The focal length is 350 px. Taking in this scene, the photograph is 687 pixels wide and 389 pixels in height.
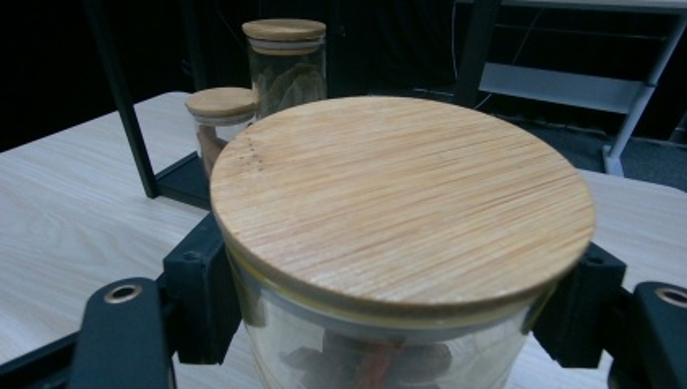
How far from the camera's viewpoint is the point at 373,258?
5.1cm

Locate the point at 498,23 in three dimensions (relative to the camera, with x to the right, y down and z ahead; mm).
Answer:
(783, -860, 1763)

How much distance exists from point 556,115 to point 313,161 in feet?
7.875

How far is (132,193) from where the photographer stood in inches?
15.08

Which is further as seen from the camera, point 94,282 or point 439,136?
point 94,282

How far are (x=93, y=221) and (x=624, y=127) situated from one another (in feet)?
6.762

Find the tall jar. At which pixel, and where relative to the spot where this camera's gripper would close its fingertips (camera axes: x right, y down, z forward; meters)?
[287, 60], offset (-0.052, -0.110, 0.159)

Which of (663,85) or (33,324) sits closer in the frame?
(33,324)

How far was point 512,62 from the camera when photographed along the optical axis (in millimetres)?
1824

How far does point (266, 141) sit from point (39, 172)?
0.483 metres

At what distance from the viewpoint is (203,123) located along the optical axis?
315 mm

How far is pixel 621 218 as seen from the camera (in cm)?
36.0

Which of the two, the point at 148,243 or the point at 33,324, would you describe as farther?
the point at 148,243

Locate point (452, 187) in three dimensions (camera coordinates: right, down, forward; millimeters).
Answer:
(21, -1, 66)

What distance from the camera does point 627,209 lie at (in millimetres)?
372

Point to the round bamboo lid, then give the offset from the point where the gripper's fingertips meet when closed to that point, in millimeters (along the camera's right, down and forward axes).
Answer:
(401,190), offset (2, -7, -48)

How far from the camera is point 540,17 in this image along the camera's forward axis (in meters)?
1.666

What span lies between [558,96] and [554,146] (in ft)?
0.943

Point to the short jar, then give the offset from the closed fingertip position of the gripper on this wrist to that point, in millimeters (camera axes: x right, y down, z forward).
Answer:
(219, 114), offset (-116, -76, 193)

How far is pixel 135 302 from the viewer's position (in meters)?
0.061
